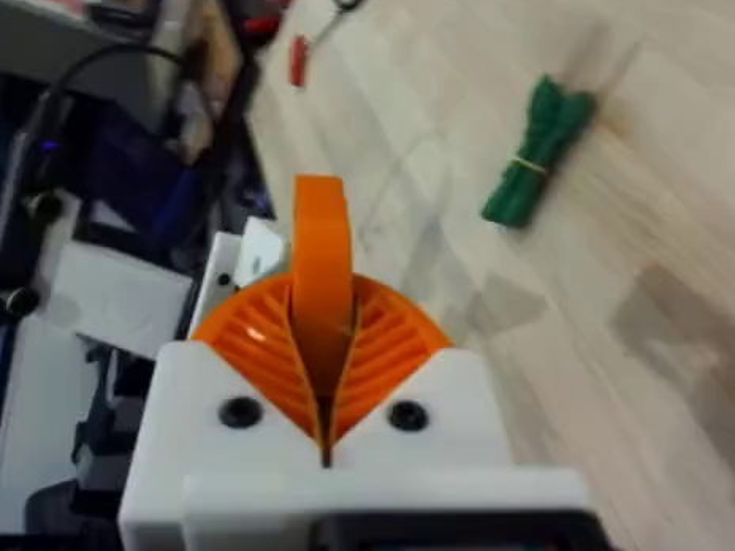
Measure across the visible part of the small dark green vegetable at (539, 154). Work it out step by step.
Real span ≈ 9.0 cm
Opposite edges: (508, 226), (567, 91)
Span in the image = √((567 - 508)² + (226 - 91)²) = 147 px
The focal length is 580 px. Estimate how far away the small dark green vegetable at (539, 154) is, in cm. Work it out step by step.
Depth = focal length · real span / span in the image = 580 · 9.0 / 147 = 35.5 cm
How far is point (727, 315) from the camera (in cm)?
27.1
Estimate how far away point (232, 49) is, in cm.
140.3
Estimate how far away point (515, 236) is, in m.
0.396
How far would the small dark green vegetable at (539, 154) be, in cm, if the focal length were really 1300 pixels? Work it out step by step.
Depth = focal length · real span / span in the image = 1300 · 9.0 / 147 = 79.6 cm
